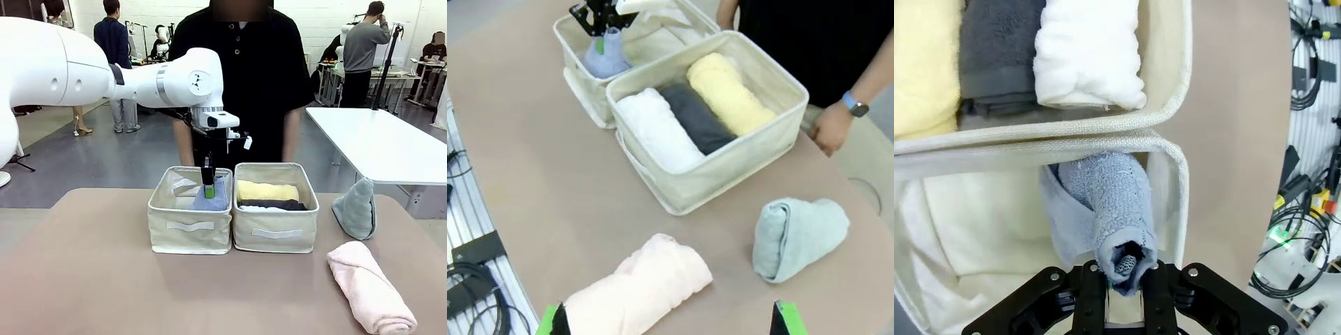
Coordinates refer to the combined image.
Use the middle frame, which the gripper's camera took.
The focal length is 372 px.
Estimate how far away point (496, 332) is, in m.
0.68
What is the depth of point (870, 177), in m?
1.68
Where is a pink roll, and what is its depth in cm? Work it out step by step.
Pixel: (638, 296)
Endpoints: (614, 272), (653, 325)
Size in the image = √((653 - 614)² + (325 - 272)²) = 66 px
Actual size ≈ 9.4 cm
Distance = focal length × actual size / size in the image = 372 × 9.4 / 66 = 53.0 cm
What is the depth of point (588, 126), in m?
0.71
